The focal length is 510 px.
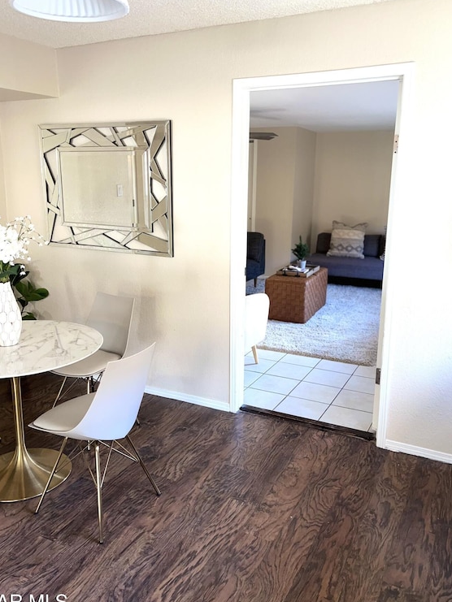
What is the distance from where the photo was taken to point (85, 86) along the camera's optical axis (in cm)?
349

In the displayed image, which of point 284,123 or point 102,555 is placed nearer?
point 102,555

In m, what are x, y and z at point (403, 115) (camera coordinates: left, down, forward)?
(-0.91, -0.95, 2.61)

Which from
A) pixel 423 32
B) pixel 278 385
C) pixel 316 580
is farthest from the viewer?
pixel 278 385

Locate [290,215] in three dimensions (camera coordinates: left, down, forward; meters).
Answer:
(-0.97, -1.29, 7.70)

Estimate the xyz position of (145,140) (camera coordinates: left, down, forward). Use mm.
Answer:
(531, -1051, 3317)

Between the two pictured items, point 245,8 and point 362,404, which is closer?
point 245,8

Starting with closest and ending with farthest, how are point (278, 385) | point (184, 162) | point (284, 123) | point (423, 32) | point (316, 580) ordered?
point (316, 580) → point (423, 32) → point (184, 162) → point (278, 385) → point (284, 123)

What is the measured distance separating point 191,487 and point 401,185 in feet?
6.26

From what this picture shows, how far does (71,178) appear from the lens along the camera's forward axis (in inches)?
144

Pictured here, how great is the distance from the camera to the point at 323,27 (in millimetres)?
2696

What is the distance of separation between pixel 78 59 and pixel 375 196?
5781 mm

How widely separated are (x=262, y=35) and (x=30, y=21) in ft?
4.36

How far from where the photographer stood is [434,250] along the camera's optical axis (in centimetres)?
269

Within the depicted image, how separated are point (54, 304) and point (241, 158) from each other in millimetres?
1977

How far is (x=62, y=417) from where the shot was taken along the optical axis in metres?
2.39

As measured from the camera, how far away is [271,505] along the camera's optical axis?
2.51 meters

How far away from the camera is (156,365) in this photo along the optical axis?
3.68m

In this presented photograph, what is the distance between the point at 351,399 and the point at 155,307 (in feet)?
5.02

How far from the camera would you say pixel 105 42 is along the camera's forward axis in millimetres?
3332

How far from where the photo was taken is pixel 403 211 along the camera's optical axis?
8.88ft

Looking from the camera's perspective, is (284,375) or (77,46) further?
(284,375)

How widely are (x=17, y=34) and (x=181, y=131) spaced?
122 centimetres
